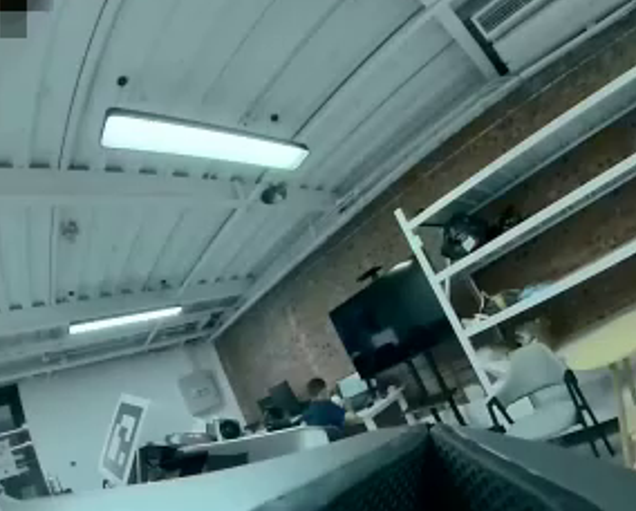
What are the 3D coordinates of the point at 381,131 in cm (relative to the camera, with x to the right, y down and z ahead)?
(51.9, -110.5, 289.1)

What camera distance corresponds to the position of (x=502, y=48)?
1810 mm

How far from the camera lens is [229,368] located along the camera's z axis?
5.554m

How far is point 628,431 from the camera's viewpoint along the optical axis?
90.9 centimetres

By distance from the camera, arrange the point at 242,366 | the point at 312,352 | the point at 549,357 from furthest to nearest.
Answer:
the point at 242,366 > the point at 312,352 > the point at 549,357

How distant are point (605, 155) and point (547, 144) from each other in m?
0.522

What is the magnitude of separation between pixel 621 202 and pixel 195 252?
12.726 ft

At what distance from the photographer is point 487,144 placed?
240.3 cm

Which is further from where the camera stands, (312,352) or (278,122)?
(312,352)

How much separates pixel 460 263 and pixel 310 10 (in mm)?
1697

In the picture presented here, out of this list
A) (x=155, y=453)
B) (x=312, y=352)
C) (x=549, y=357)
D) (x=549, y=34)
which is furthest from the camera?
(x=312, y=352)

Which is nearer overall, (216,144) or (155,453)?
(155,453)

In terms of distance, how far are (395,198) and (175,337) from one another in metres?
3.982

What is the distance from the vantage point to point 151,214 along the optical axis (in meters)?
2.830

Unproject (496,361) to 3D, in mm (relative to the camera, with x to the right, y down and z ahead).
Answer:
(1093, 690, 1873)

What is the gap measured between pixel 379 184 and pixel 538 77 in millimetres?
1639

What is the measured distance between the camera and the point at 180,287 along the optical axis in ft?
13.334

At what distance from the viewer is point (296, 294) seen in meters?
4.166

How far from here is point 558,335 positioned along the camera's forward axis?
2.015 metres

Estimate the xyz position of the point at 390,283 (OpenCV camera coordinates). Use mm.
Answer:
(565, 223, 2646)

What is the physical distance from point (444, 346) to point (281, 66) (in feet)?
7.936

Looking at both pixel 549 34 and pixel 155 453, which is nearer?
pixel 155 453

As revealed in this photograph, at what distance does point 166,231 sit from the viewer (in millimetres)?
3158
